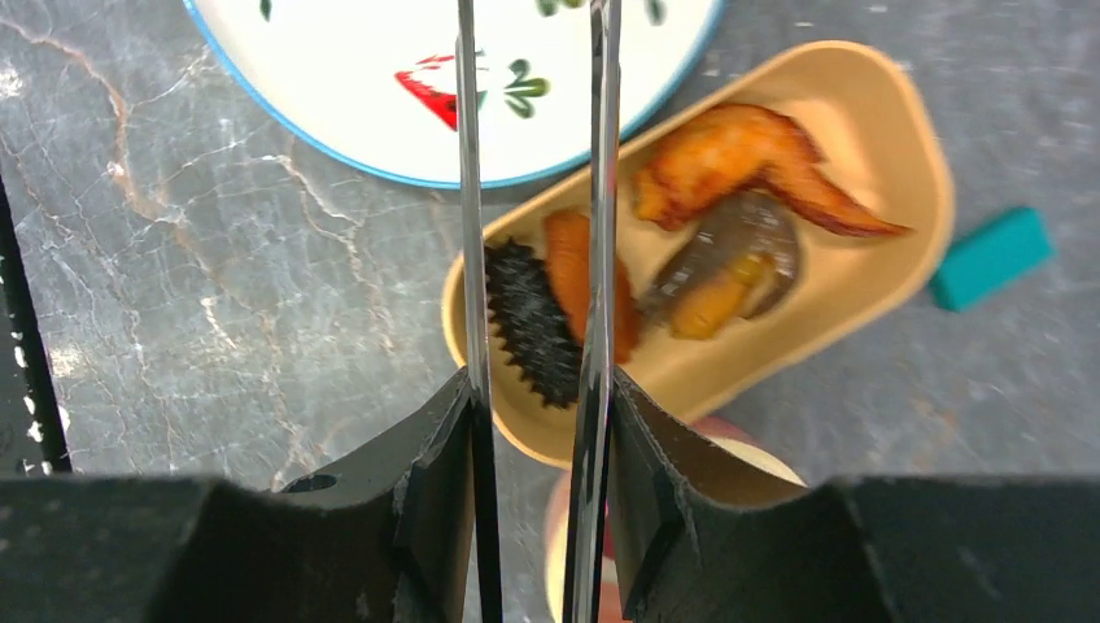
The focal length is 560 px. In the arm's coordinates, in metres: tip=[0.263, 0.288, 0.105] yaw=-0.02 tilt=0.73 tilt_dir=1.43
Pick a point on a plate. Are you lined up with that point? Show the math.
Plate: pixel (341, 64)
Where the gripper would land if lowered vertically: (524, 326)
Gap right in the image ~ -0.068 m
Gap up in the image ~ 0.100 m
Image right, in the arm's axes = (cos(yaw), sin(yaw)) = (cos(-0.02), sin(-0.02)) = (1.000, -0.020)
Image up, in the arm's axes = (-sin(yaw), cos(yaw)) = (0.020, 1.000)
Move = gap right * image right + gap up * image up = -0.068 * (1.000, -0.020) + 0.100 * (0.020, 1.000) = (-0.066, 0.101) m
Target = tip + move = (0.263, 0.288) + (-0.066, 0.101) = (0.197, 0.389) m
Distance to move = sqrt((-0.066)**2 + 0.101**2) = 0.121 m
Lined up (within 0.02 m)? 0.121 >= 0.02, so no
